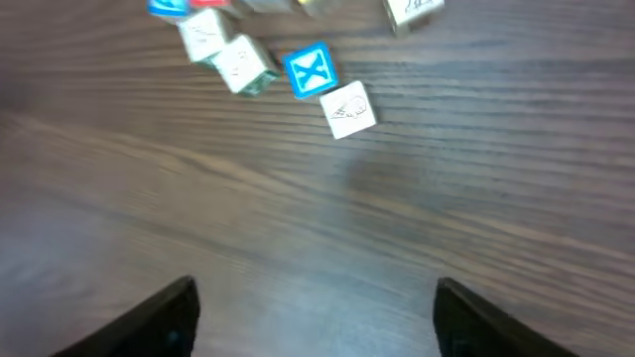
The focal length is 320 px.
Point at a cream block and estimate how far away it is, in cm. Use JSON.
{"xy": [348, 109], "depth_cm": 20.8}
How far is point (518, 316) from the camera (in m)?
0.229
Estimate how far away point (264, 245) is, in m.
0.269
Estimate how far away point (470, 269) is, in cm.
23.2
